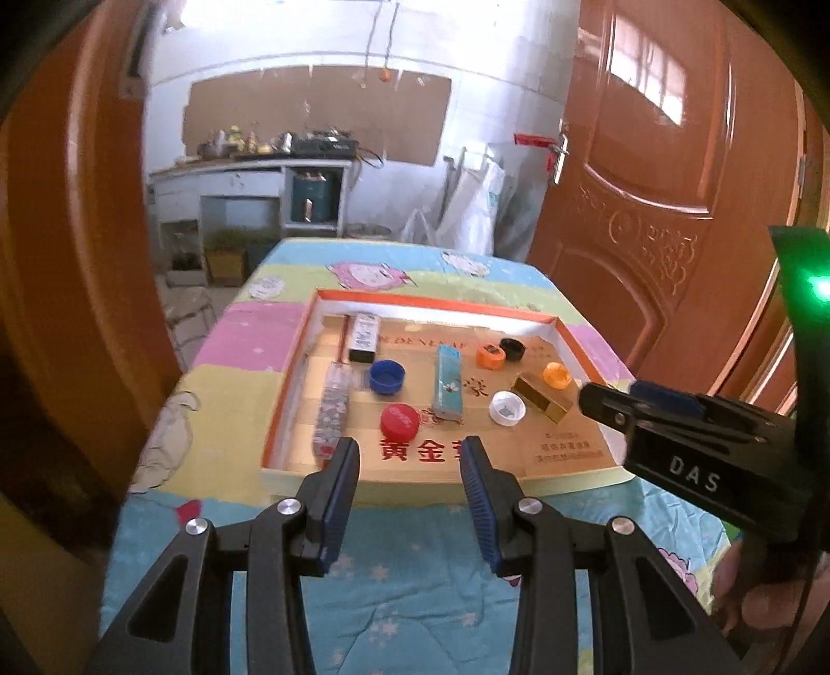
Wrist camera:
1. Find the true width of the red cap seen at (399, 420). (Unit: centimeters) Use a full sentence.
For the red cap seen at (399, 420), the width is 3 cm.
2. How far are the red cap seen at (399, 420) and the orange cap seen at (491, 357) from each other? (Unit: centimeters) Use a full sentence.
The segment joining the red cap seen at (399, 420) and the orange cap seen at (491, 357) has a length of 13 cm.
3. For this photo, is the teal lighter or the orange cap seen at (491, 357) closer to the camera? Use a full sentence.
For the teal lighter versus the orange cap seen at (491, 357), closer to the camera is the teal lighter.
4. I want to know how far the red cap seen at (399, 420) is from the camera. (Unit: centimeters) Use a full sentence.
Looking through the camera, the red cap seen at (399, 420) is about 23 cm away.
